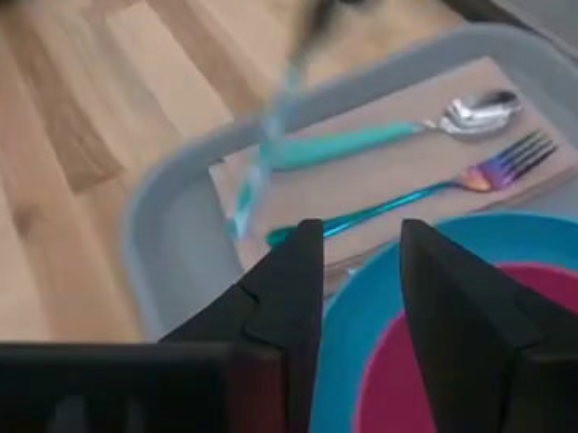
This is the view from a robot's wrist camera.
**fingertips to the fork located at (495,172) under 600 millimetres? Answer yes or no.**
Yes

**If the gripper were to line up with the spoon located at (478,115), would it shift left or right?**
For the spoon located at (478,115), it's right.

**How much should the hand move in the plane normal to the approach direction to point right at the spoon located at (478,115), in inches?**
Go 4.4 inches right and 2.2 inches down.

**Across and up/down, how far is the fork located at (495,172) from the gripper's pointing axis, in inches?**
It's 4.6 inches right and 3.4 inches down in the gripper's frame.

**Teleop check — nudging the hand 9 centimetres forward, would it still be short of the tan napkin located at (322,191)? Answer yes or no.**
Yes

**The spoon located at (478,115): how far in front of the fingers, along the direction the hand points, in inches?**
10.9 inches.

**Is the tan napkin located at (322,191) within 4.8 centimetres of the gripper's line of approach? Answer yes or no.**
No

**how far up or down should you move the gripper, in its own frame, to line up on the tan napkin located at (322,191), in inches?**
It's 3.9 inches down in the gripper's frame.

